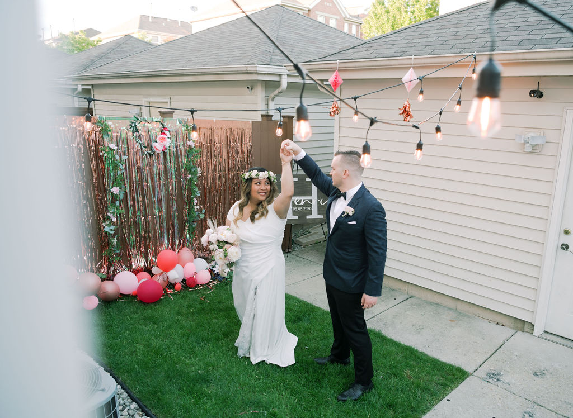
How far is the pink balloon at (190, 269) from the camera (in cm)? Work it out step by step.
Edges: (187, 262), (187, 279)
Physical size: about 23.8 cm
Apparent size = 279 - 262 = 17 px
Focal length: about 410 px
Distance from the camera = focal length * physical size / apparent size = 410 * 23.8 / 17 = 574.0 cm
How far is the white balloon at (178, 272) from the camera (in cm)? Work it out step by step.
Edges: (176, 264), (180, 281)
Physical size: about 25.5 cm
Apparent size = sqrt((180 - 176)^2 + (281 - 264)^2) = 17 px
Distance from the camera = focal length * physical size / apparent size = 410 * 25.5 / 17 = 615.0 cm
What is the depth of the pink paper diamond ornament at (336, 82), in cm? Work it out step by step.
Edges: (337, 69), (334, 91)
Physical size: about 30.8 cm
Apparent size = sqrt((337 - 334)^2 + (91 - 69)^2) = 22 px
Distance from the camera = focal length * physical size / apparent size = 410 * 30.8 / 22 = 574.0 cm
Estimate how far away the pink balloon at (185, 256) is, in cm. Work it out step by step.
Edges: (184, 247), (184, 266)
Physical size: about 27.8 cm
Apparent size = 266 - 247 = 19 px
Distance from the camera = focal length * physical size / apparent size = 410 * 27.8 / 19 = 599.9 cm
